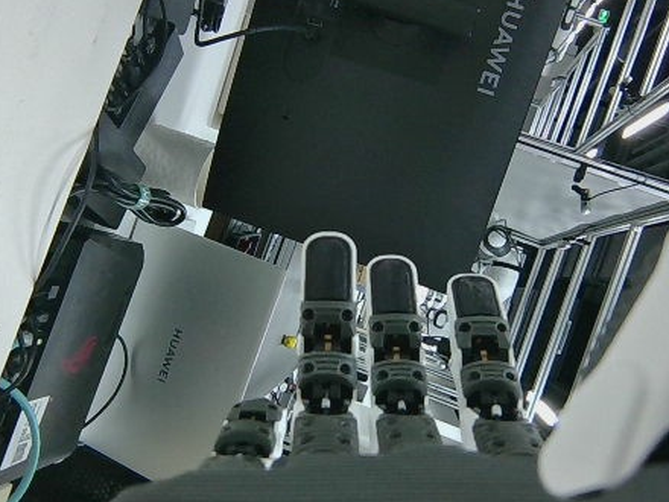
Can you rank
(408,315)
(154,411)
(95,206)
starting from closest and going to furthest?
1. (408,315)
2. (95,206)
3. (154,411)

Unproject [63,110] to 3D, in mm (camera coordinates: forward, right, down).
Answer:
(526, -202, -105)

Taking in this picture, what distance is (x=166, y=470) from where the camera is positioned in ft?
2.964

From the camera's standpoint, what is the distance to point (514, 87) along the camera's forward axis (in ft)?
2.431

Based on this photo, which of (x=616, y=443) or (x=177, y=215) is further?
(x=177, y=215)

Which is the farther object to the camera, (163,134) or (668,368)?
(163,134)

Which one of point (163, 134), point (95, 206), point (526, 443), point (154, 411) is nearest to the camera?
point (526, 443)

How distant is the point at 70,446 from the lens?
2.763ft

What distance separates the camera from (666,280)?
8.1 centimetres

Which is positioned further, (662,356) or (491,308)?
(491,308)

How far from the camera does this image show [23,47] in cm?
45.5

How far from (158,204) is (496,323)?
0.588m

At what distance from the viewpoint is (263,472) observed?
0.102 m

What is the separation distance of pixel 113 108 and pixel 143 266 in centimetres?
26.1

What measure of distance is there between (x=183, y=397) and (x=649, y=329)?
878 millimetres

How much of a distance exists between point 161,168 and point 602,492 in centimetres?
81.4

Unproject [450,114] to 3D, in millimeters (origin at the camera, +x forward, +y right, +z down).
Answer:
(755, 124, -145)

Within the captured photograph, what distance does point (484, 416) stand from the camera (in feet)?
0.638

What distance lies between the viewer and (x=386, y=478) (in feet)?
0.324

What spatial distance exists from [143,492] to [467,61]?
710mm

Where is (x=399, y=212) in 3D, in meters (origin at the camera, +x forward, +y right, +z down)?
(0.781, 0.071, -0.043)

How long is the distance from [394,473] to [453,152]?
26.96 inches

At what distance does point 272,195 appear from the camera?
81.0 centimetres
